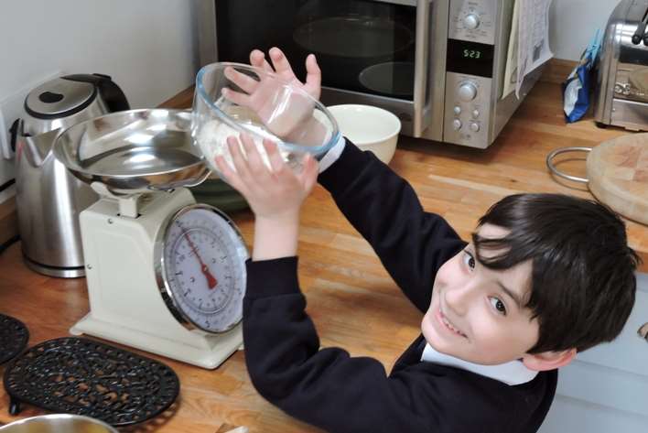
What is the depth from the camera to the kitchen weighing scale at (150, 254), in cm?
120.7
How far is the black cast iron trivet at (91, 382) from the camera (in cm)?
115.1
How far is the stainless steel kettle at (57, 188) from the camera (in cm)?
137.2
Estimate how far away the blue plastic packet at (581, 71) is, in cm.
182.1
